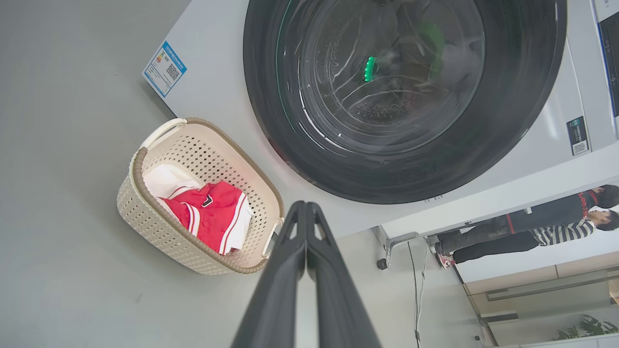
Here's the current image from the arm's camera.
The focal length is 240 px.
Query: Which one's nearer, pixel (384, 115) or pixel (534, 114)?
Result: pixel (534, 114)
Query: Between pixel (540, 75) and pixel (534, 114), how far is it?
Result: 53 millimetres
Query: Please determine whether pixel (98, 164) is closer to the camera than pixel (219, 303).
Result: yes
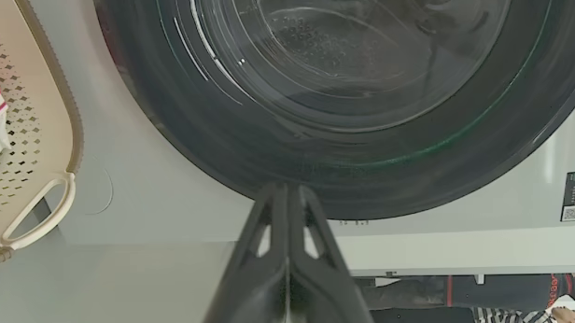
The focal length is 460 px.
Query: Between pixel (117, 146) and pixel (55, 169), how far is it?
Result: 97 millimetres
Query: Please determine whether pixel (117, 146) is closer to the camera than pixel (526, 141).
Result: no
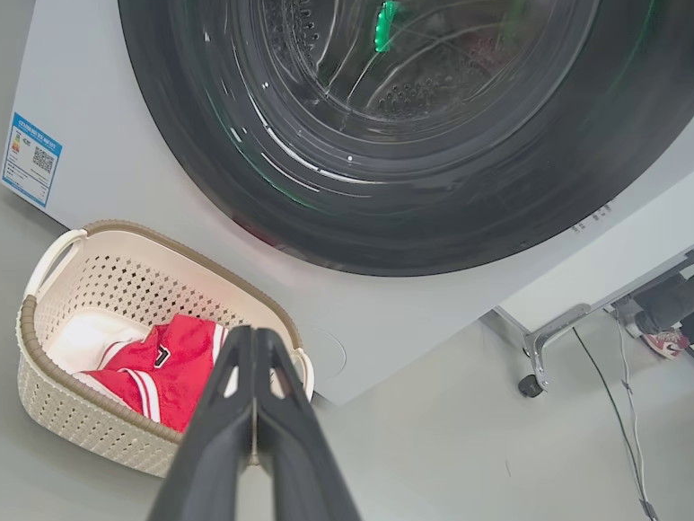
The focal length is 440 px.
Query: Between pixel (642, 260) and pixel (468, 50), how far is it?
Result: 902 millimetres
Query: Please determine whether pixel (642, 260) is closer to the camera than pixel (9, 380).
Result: no
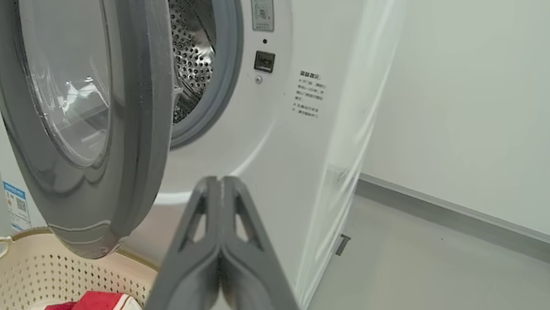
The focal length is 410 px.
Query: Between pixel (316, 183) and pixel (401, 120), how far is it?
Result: 602 millimetres
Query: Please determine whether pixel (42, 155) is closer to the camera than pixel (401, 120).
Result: yes
